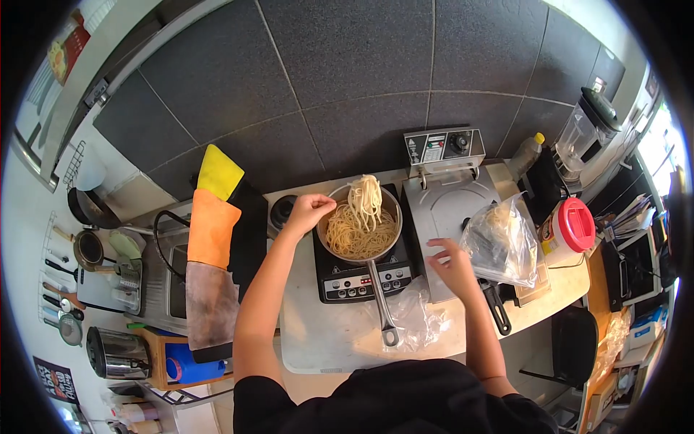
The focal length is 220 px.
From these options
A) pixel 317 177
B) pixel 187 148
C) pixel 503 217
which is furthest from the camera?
pixel 317 177

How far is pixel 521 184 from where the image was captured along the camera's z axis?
666 mm

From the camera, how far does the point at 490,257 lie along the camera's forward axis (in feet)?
1.403

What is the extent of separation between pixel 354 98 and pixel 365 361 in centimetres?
66.9

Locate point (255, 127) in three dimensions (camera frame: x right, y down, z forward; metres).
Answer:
(-0.217, -0.229, 0.474)

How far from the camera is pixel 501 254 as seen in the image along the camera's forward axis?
1.370ft

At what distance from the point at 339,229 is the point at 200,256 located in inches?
14.85

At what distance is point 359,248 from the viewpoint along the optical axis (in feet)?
1.974

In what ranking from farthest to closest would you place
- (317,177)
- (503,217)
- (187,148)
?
(317,177)
(187,148)
(503,217)

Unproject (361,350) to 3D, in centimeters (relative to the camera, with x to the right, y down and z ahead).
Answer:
(4.7, 35.9, 54.8)

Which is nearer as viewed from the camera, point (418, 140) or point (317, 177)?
point (418, 140)

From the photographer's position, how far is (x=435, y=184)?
56.0cm

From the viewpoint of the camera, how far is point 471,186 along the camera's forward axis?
54.1 cm

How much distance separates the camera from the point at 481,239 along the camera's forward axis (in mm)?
433

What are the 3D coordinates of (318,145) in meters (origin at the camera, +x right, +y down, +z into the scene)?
(-0.072, -0.205, 0.572)

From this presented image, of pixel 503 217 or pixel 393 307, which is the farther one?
pixel 393 307

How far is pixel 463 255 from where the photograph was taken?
34.1 centimetres

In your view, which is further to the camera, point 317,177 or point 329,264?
point 317,177

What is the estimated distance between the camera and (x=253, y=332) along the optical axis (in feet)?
0.969

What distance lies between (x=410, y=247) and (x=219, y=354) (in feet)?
1.794

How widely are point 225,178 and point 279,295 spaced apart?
0.303m

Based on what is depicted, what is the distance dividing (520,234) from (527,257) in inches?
2.18

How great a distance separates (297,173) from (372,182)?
0.325 metres
